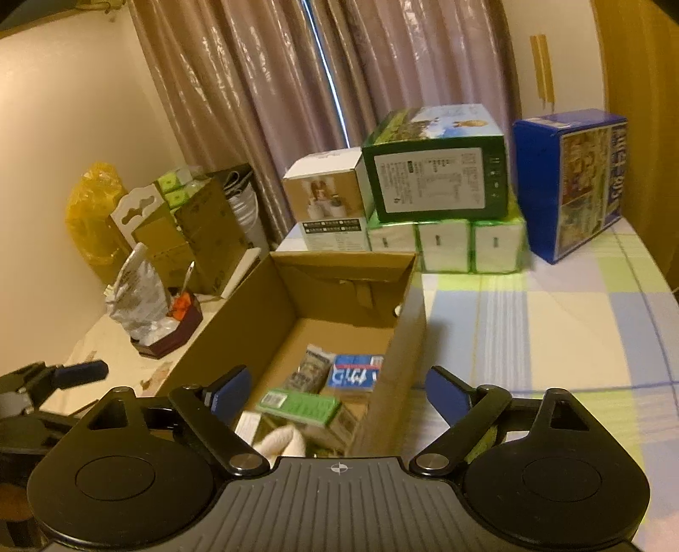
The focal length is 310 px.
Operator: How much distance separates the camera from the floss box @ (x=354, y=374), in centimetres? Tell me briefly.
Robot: Somewhere near 36.4 cm.
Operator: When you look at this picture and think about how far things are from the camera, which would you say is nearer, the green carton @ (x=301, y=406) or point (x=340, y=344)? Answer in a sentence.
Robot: It looks like the green carton @ (x=301, y=406) is nearer.
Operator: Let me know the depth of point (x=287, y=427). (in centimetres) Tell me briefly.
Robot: Looks like 30.5 cm.
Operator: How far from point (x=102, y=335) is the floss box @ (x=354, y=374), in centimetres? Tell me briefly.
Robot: Estimated: 142.7 cm.
